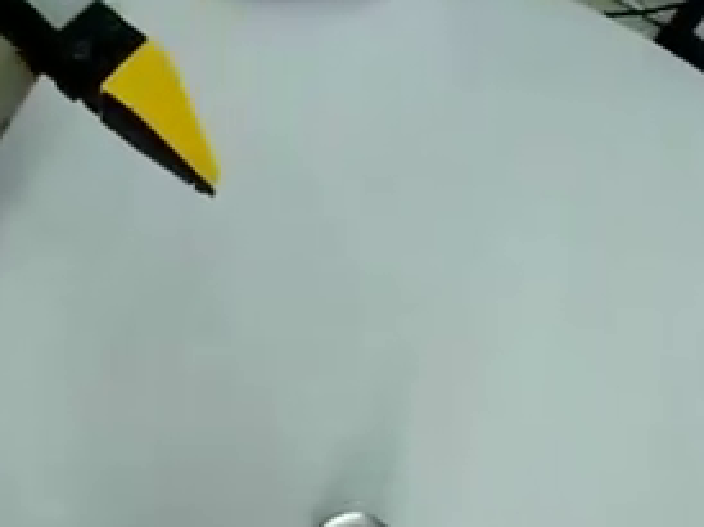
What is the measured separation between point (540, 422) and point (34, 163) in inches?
11.01

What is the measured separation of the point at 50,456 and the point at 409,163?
0.709ft

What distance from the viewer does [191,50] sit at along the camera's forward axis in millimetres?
287

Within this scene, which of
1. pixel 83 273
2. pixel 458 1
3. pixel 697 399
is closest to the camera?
pixel 83 273

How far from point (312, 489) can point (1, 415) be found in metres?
0.141

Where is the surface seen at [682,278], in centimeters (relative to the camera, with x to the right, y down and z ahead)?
(19.2, -0.1, 27.8)

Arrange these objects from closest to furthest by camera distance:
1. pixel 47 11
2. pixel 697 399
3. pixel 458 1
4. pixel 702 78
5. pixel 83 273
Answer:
pixel 47 11 < pixel 83 273 < pixel 697 399 < pixel 458 1 < pixel 702 78

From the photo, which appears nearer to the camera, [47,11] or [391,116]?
[47,11]

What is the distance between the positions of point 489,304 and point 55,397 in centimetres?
19.9

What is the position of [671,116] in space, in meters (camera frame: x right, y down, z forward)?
(0.224, -0.118, 0.334)

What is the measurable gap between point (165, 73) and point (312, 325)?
0.404 ft

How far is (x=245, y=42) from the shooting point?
0.962 feet

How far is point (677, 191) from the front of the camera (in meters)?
0.305

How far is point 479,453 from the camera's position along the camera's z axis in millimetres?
219

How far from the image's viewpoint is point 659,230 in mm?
288

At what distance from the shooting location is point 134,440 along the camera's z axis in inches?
7.88

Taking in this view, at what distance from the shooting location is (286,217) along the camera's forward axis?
25.0cm

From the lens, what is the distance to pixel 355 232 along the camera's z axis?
0.252 metres

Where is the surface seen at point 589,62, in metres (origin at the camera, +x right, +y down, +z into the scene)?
(0.161, -0.147, 0.336)

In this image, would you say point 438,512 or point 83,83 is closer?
point 83,83

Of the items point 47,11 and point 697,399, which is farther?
point 697,399

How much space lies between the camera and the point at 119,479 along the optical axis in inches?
7.58

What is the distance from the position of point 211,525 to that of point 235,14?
280 mm
